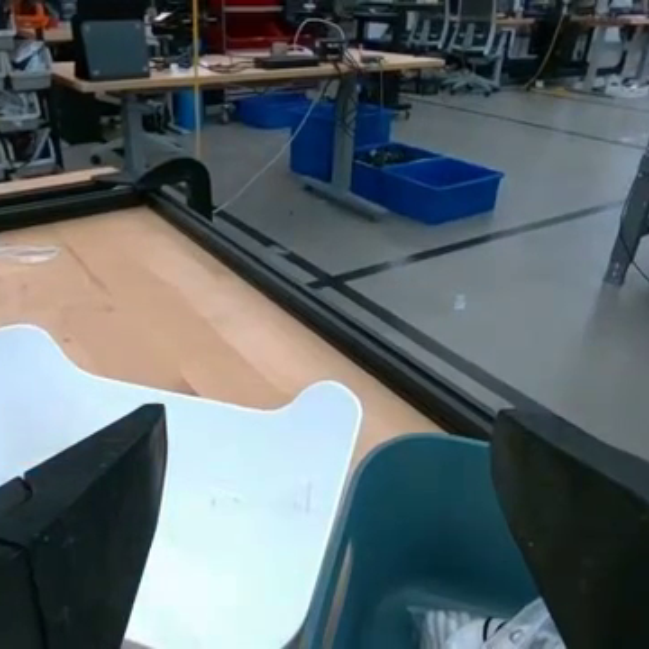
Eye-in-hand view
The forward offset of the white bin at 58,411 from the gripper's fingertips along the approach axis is 18.2 cm.
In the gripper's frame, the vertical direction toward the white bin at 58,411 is down.
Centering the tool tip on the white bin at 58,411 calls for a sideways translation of 12.4 cm to the left.
